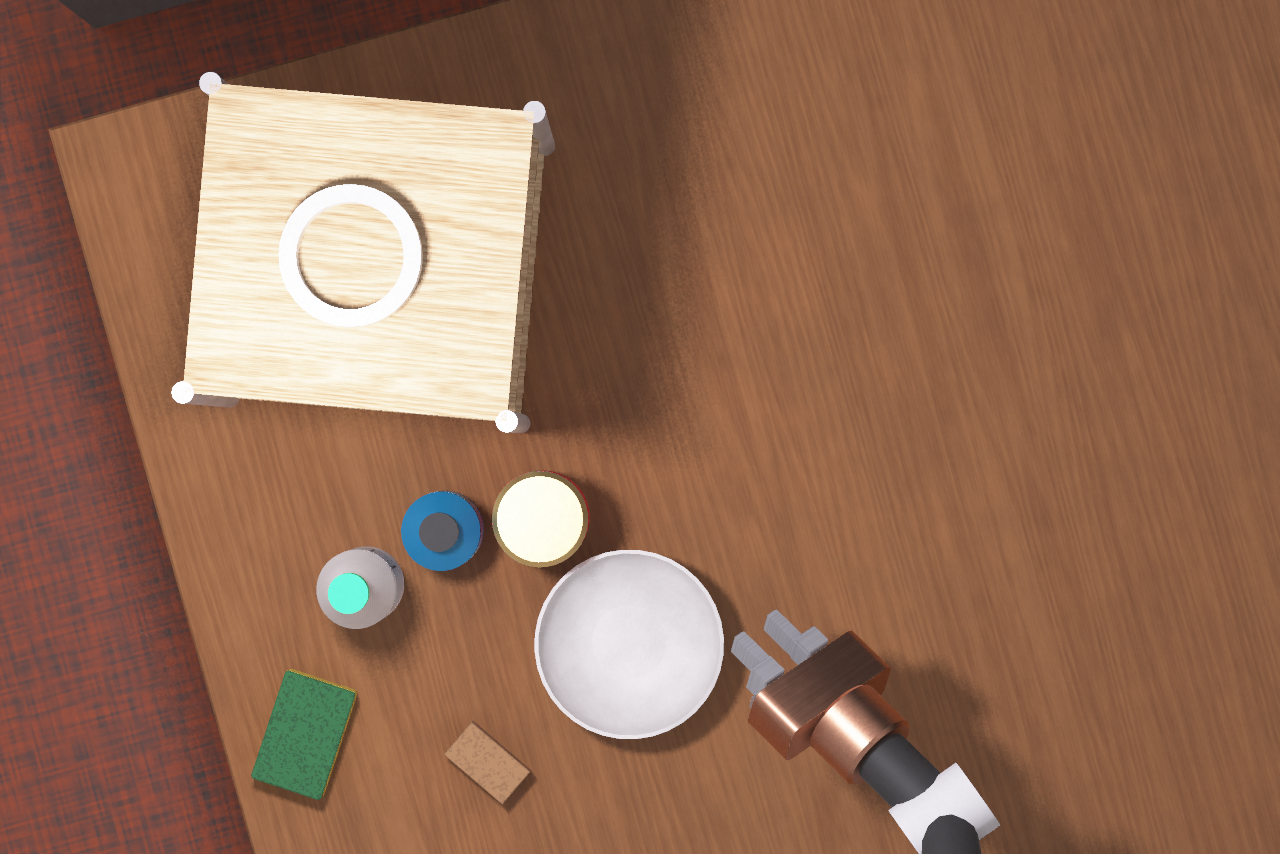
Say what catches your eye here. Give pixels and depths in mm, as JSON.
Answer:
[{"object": "can", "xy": [540, 518], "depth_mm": 3565}, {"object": "box", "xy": [487, 762], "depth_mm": 3647}]

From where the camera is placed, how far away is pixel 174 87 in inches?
174.84

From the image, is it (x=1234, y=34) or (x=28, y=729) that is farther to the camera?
(x=28, y=729)

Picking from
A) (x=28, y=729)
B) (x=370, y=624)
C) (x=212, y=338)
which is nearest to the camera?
(x=212, y=338)

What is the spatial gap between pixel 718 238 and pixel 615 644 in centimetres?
33.1

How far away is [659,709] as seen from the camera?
365.4 centimetres

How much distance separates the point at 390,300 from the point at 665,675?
52.7cm

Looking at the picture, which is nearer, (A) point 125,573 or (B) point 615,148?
(B) point 615,148

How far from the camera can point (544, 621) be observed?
3.63 meters

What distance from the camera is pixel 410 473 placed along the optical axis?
367.5cm

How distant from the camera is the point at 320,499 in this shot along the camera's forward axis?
3675 mm

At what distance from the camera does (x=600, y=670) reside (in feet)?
12.04

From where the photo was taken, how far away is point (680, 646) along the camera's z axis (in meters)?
3.67

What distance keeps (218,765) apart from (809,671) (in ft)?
3.55

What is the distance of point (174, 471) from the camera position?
12.056ft

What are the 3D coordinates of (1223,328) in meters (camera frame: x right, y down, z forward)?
(0.462, -0.078, 3.675)

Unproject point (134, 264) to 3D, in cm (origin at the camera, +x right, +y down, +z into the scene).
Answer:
(-40.0, -12.9, 367.5)

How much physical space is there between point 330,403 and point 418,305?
0.09 metres
